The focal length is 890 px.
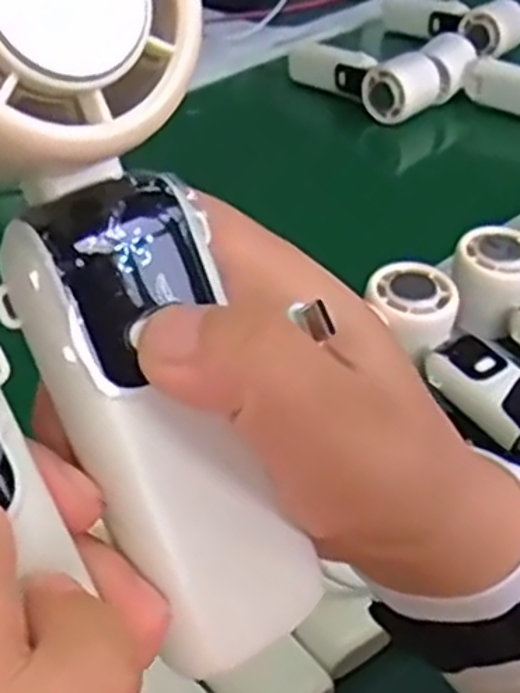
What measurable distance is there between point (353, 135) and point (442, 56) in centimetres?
11.0

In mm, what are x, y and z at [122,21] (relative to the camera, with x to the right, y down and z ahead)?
(-25, -59, 161)

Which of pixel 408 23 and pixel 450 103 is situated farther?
pixel 408 23

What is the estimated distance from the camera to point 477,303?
57.3 centimetres

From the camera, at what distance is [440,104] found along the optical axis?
34.25 inches

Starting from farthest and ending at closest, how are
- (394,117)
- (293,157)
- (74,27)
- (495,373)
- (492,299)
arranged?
1. (293,157)
2. (394,117)
3. (492,299)
4. (495,373)
5. (74,27)

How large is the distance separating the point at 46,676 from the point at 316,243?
851 mm

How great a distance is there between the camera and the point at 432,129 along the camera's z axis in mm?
868

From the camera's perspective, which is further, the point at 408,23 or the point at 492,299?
the point at 408,23

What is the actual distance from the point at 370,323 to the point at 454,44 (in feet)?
2.446

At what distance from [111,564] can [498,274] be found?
0.425 meters

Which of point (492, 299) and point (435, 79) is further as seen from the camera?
point (435, 79)

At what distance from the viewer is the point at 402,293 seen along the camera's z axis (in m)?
0.534

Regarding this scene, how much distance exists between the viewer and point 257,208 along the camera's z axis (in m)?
0.963

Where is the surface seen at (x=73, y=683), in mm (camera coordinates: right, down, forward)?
(-28, 51, 132)

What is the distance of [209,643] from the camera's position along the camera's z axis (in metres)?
0.195

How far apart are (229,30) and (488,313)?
59.1 centimetres

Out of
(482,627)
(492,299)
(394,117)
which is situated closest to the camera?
(482,627)

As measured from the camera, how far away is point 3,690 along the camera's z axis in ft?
0.415

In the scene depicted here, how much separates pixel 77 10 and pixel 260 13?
1.000 metres

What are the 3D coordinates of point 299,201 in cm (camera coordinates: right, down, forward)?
(4.2, -15.5, 94.8)

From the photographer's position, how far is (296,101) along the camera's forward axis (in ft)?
3.155

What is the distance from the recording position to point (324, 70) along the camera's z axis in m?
0.899
